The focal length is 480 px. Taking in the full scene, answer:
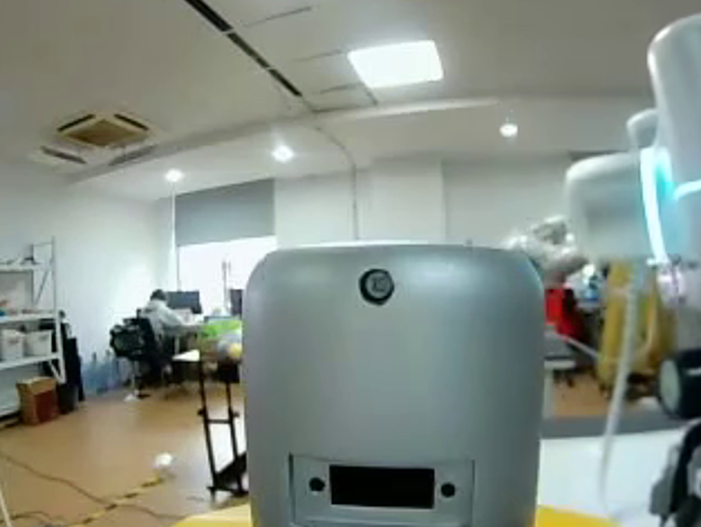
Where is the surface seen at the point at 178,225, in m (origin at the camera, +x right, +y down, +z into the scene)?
(-2.170, -0.503, 5.689)

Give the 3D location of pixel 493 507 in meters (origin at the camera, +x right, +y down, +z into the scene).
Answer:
(0.022, 0.038, 0.065)

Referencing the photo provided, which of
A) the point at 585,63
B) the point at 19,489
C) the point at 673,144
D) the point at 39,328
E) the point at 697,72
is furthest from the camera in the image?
the point at 39,328

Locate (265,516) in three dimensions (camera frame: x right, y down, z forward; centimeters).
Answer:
(-1.5, 4.2, 7.2)

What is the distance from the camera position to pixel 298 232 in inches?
210.24

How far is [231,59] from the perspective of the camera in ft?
9.812

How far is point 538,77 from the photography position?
3.392 m

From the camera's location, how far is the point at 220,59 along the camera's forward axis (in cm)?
296.5

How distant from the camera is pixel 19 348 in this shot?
3.695m

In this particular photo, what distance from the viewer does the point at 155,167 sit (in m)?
4.784

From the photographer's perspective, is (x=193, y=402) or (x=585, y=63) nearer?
(x=585, y=63)

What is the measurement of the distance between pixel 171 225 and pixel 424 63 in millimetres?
4010

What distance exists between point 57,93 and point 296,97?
1957 mm

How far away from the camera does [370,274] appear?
0.070m

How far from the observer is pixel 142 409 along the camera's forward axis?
4.041 m

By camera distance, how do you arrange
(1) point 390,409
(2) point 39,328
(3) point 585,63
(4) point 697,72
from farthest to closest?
(2) point 39,328, (3) point 585,63, (4) point 697,72, (1) point 390,409

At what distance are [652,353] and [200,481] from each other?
3230 mm

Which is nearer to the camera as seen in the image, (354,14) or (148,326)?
(354,14)

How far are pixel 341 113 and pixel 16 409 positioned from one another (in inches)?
159.17

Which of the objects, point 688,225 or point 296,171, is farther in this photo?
point 296,171

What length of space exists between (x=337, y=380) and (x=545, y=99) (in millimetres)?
4273

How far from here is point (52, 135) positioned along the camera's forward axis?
11.790ft

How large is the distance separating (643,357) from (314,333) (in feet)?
12.219
